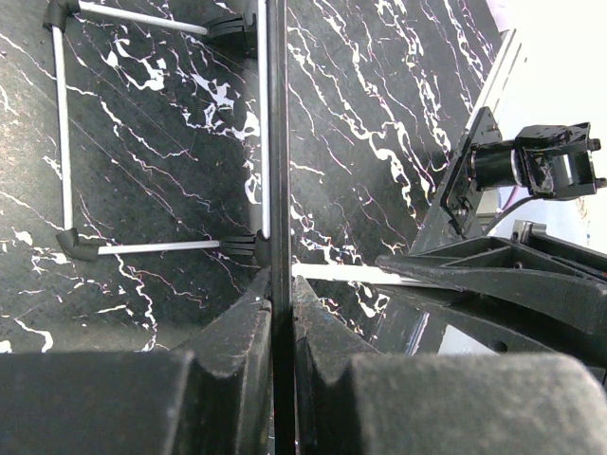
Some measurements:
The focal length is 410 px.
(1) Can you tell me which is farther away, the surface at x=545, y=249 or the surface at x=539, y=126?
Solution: The surface at x=539, y=126.
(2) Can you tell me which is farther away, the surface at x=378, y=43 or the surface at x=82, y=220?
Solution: The surface at x=378, y=43.
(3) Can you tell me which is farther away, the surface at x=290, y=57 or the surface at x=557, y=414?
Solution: The surface at x=290, y=57.
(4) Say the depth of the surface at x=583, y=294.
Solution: 188 mm.
